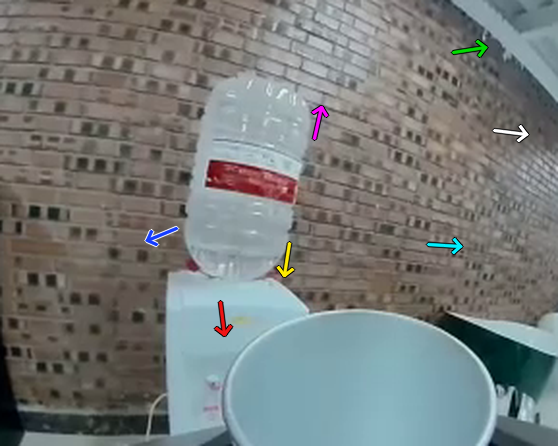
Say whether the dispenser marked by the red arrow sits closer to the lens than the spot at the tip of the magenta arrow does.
Yes.
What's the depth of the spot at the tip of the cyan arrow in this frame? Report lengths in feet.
5 feet.
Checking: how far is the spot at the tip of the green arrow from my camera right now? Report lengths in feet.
5 feet.
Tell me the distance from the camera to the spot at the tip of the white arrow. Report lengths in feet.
5 feet.
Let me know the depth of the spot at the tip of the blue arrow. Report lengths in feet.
3 feet.
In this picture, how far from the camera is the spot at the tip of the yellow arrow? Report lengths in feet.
4 feet.
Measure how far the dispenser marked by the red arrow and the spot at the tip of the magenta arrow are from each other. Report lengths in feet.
3 feet.
